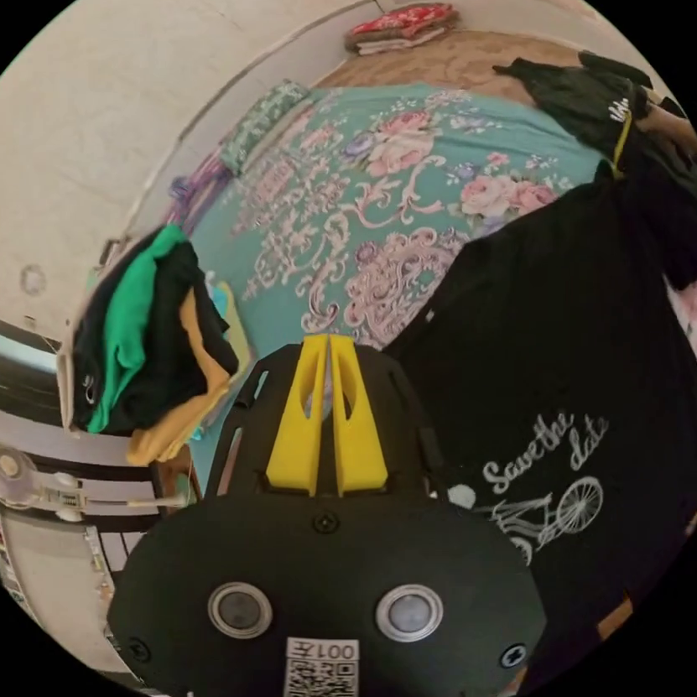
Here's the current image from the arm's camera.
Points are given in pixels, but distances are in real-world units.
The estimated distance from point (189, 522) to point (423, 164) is 53 cm.
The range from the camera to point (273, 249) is 52 cm.
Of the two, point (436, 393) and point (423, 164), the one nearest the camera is point (436, 393).
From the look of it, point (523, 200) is 25 cm from the camera.
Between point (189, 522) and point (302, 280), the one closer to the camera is point (189, 522).
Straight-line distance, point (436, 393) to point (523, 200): 31 cm.
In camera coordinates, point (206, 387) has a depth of 29 cm.
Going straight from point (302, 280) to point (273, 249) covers 16 cm.
